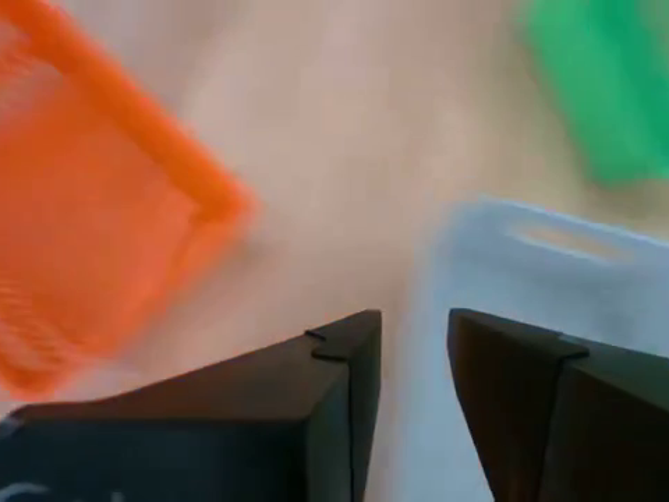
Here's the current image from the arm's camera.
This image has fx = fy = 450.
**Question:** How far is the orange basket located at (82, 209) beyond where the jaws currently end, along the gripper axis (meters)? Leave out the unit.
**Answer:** 0.12

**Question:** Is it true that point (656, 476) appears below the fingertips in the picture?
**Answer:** yes

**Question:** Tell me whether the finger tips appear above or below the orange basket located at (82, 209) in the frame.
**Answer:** below

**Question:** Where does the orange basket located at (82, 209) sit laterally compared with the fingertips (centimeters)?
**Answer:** 15 left

